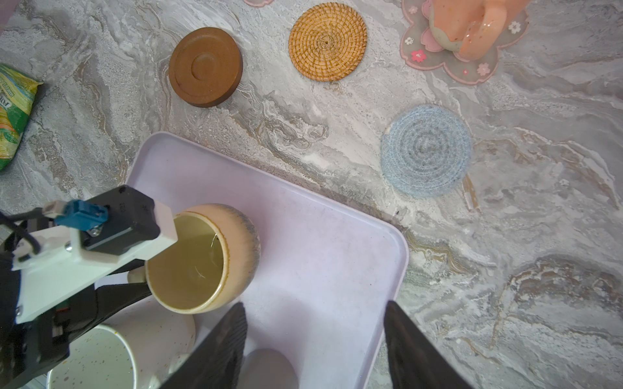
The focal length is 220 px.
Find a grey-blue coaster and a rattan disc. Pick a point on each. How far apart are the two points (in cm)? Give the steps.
Grey-blue coaster: at (427, 142), depth ~ 26.9 cm
Rattan disc: at (327, 34), depth ~ 30.1 cm
Offset across the image ~ 18.9 cm
Depth offset = 30.1 - 26.9 = 3.2 cm
Distance = sqrt(offset across the image**2 + depth offset**2) = sqrt(18.9**2 + 3.2**2) = 19.2 cm
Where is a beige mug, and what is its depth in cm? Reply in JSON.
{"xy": [466, 23], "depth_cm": 23.0}
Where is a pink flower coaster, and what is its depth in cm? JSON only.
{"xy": [425, 55], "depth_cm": 28.6}
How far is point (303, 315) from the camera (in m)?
0.268
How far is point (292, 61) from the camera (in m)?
0.304
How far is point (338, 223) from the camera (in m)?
0.275
